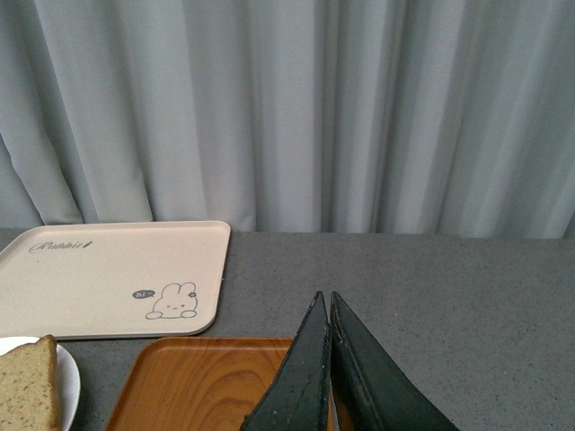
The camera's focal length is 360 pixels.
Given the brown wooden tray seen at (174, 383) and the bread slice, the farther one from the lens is the brown wooden tray.
